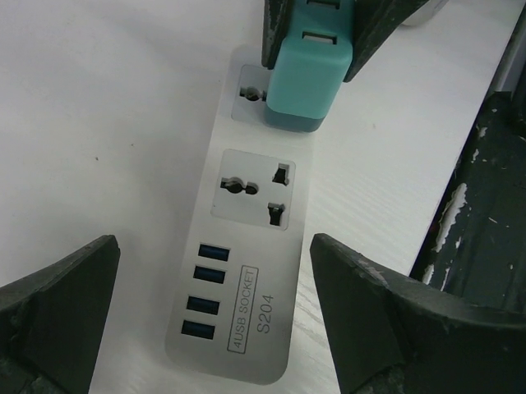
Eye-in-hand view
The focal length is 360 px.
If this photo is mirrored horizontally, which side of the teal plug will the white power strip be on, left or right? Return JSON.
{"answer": "right"}
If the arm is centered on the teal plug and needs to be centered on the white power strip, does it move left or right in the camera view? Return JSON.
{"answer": "left"}
